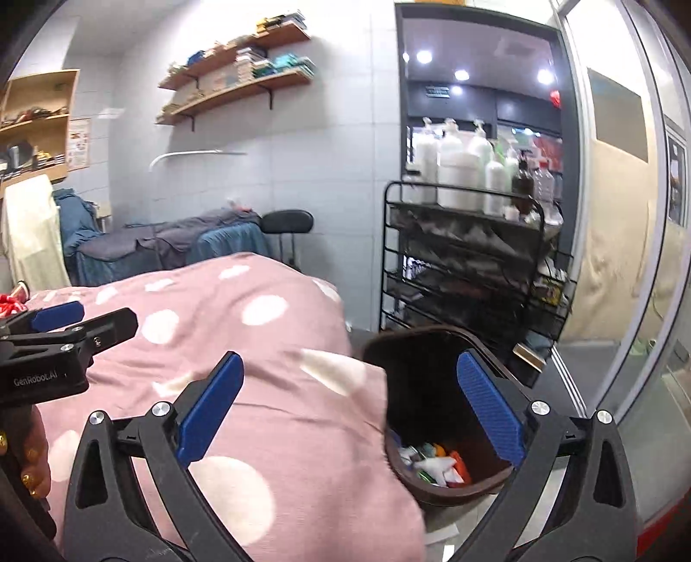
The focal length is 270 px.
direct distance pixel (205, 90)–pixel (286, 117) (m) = 0.64
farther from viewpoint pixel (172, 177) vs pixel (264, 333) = pixel (172, 177)
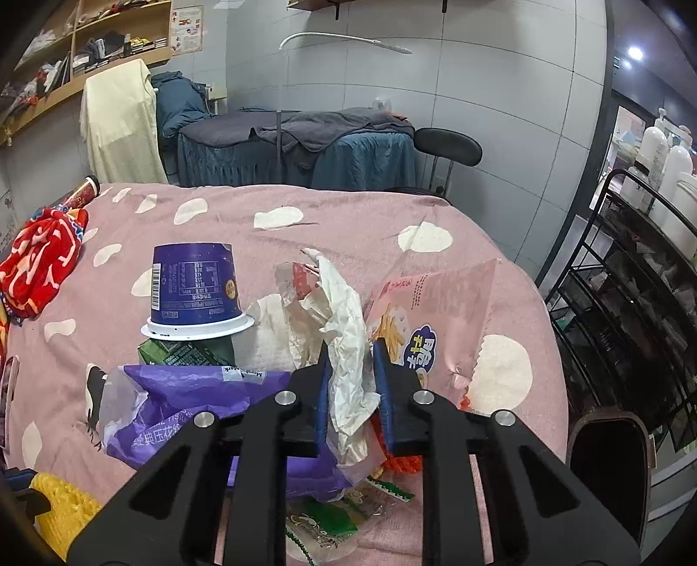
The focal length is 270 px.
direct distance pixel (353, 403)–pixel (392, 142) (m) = 1.02
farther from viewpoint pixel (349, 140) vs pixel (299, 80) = pixel (299, 80)
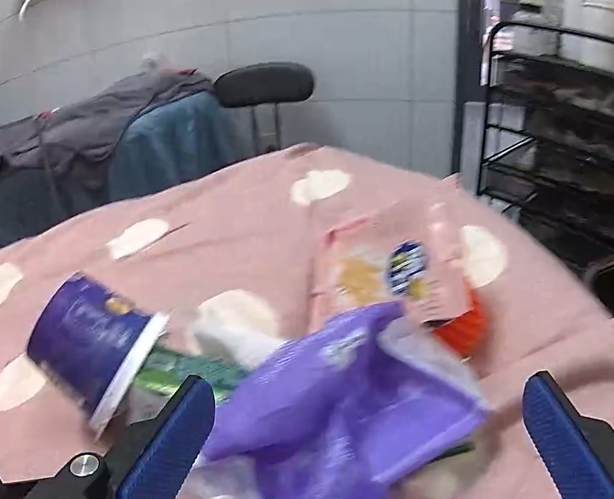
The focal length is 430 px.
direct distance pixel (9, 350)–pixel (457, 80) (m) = 1.30
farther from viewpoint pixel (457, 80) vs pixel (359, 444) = pixel (457, 80)
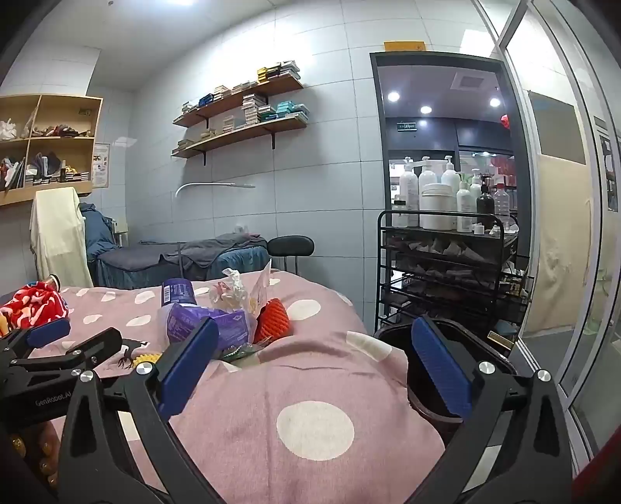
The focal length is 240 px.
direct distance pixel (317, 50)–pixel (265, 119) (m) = 0.70
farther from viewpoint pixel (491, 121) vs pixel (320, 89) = pixel (491, 121)
